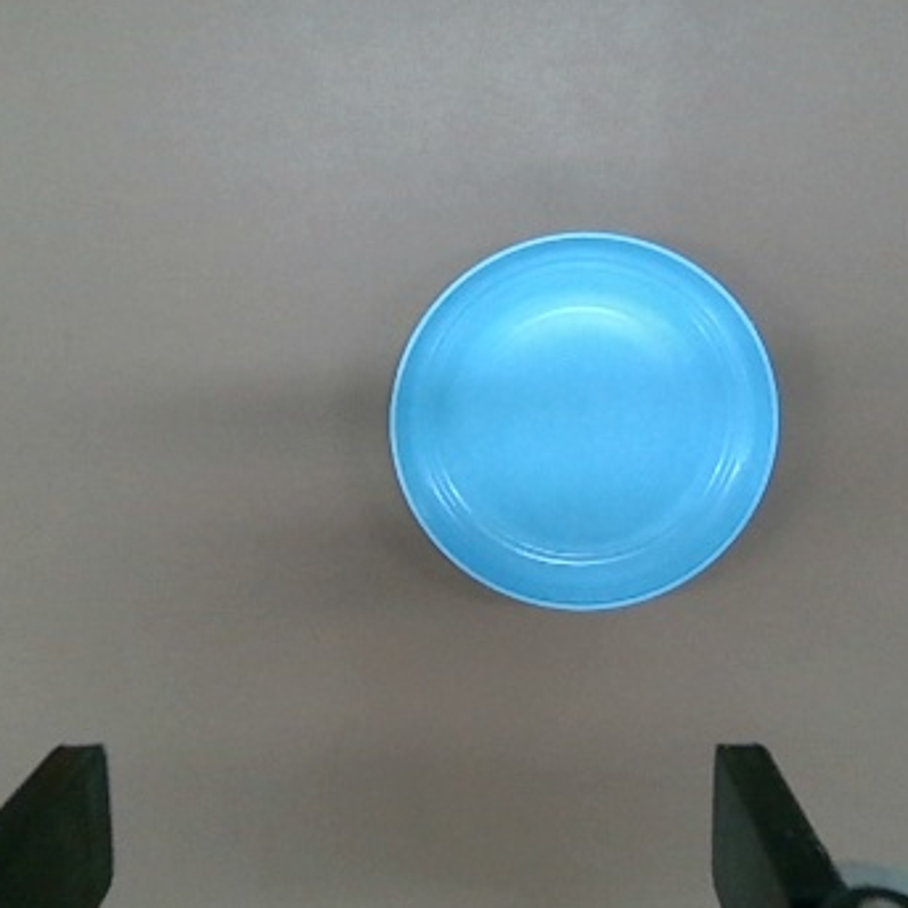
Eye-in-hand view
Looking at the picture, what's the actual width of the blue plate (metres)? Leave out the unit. 0.197
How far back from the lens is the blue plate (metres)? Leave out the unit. 0.541
